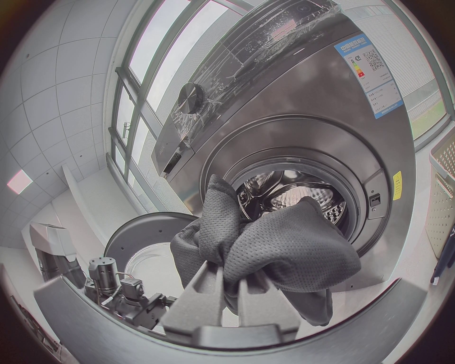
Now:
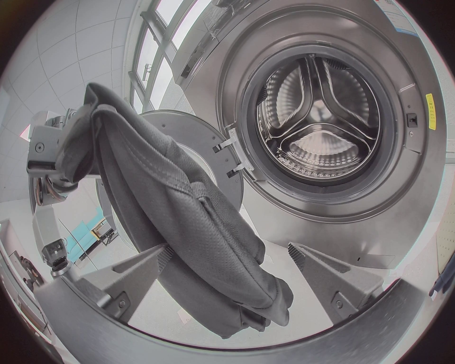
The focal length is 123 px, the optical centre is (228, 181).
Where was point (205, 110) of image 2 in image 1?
[193, 202]
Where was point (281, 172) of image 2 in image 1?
hidden
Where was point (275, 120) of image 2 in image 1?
[254, 183]
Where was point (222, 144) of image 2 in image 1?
hidden
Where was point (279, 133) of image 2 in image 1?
[260, 193]
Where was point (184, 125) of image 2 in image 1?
[179, 227]
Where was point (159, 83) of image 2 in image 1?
[139, 141]
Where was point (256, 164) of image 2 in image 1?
hidden
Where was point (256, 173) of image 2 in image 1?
hidden
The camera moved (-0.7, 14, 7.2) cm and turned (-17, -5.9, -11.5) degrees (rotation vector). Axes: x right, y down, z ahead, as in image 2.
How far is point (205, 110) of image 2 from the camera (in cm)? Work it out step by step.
In image 1: (193, 202)
Lens distortion: too large to triangulate
Estimated depth ≈ 32.9 cm
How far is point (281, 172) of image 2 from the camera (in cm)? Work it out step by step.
In image 1: hidden, so can't triangulate
Estimated depth ≈ 34.2 cm
